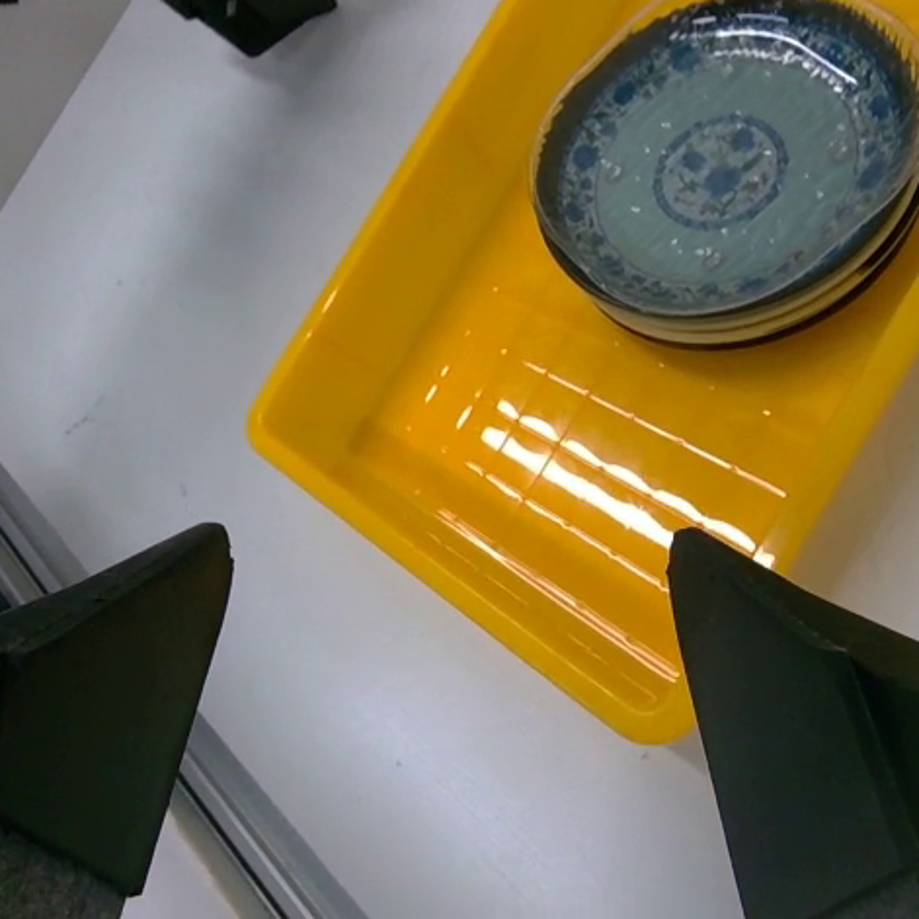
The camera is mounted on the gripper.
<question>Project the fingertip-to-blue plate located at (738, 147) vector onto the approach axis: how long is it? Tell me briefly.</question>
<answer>Roughly 21.9 centimetres ahead of the tips.</answer>
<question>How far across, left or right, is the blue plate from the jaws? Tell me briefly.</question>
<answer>It comes to 11.4 centimetres to the right.</answer>
